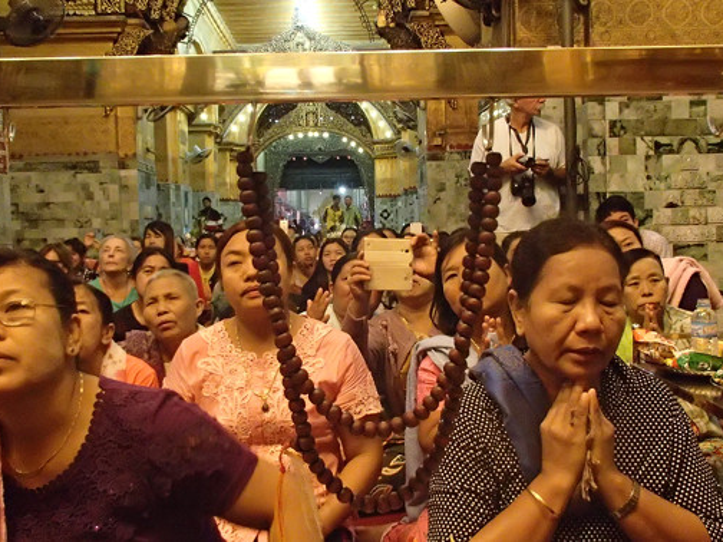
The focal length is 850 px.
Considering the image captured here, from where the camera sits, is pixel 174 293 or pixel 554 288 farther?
pixel 174 293

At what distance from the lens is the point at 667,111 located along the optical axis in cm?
590

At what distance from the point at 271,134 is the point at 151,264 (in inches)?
741

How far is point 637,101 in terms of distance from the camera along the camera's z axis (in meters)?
5.90

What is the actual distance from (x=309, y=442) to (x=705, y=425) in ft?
8.32

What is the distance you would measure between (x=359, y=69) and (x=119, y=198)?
10.0 m

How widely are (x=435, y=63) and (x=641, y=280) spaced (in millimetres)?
2503

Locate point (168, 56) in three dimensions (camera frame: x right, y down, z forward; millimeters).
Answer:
(-396, -440, 1734)

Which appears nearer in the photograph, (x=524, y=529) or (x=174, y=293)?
(x=524, y=529)

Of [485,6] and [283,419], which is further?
[485,6]

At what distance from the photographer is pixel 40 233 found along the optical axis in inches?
438

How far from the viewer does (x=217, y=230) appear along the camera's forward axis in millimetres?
9412

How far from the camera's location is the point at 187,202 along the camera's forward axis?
1575 centimetres

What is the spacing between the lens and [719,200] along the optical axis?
595 centimetres

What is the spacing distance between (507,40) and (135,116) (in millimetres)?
6440

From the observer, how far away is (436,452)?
199cm

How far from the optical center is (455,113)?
38.3ft

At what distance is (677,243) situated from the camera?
19.7ft

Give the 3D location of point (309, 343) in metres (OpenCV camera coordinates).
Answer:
(-0.16, 0.22, 2.60)

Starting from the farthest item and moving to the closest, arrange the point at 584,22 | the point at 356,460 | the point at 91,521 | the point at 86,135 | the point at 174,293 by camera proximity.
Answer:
the point at 86,135
the point at 584,22
the point at 174,293
the point at 356,460
the point at 91,521

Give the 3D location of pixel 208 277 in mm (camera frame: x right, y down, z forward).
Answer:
(-1259, 53, 6972)

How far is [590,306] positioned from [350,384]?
1004 millimetres

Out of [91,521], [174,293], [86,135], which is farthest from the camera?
[86,135]
